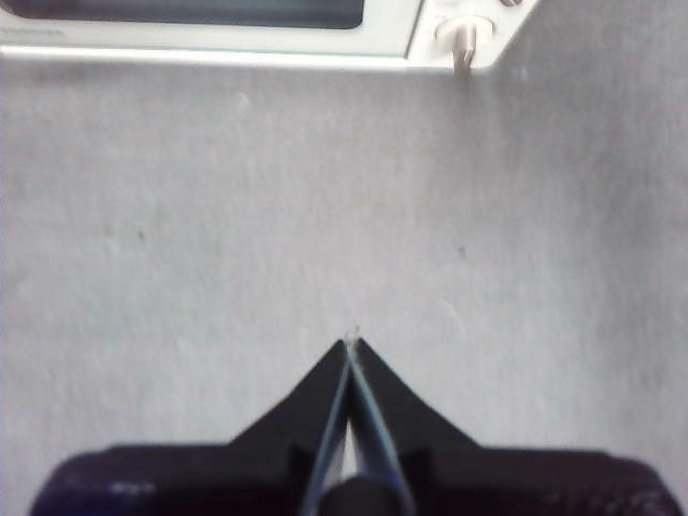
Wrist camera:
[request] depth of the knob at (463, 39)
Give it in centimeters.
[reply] 30.7
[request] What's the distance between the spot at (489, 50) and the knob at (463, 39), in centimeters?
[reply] 3.6
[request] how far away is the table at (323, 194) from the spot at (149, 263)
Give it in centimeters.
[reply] 14.3
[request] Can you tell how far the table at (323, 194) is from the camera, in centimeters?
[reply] 38.4
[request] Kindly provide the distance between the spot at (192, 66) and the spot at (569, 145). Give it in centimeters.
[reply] 30.8
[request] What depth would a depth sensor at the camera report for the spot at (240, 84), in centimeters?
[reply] 38.7
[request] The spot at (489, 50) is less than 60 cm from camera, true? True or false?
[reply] True.
